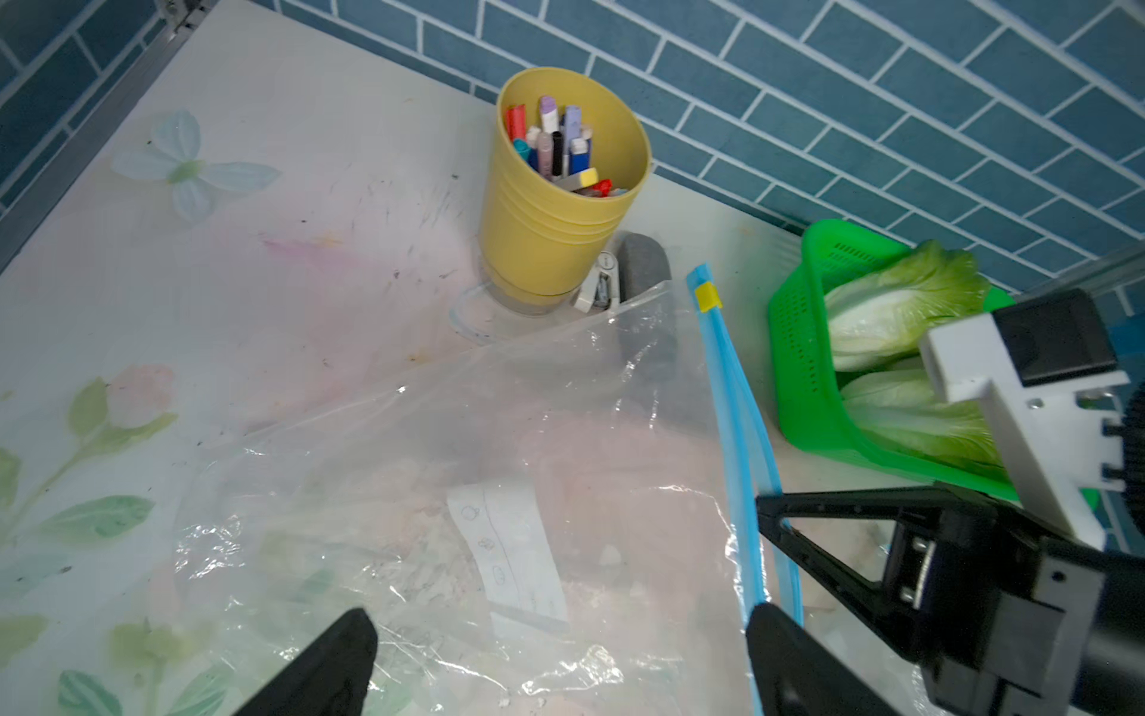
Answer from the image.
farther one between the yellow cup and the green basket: the green basket
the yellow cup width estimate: 4.3 in
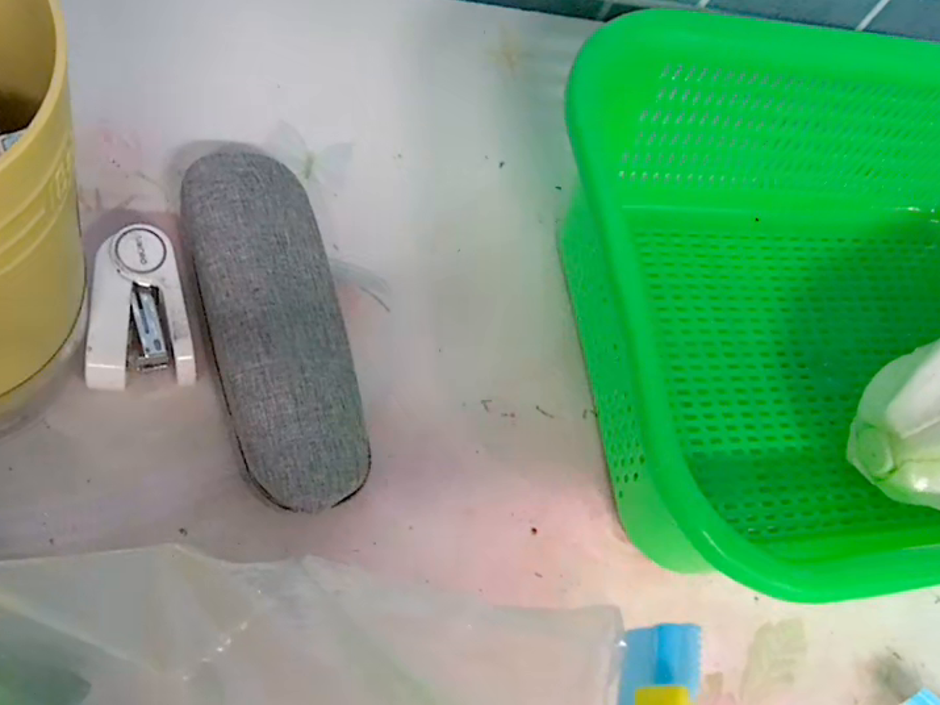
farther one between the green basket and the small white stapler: the green basket
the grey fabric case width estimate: 2.2 in
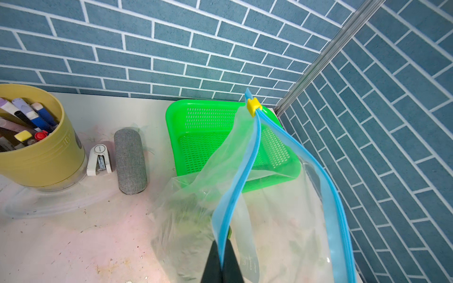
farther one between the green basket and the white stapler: the green basket
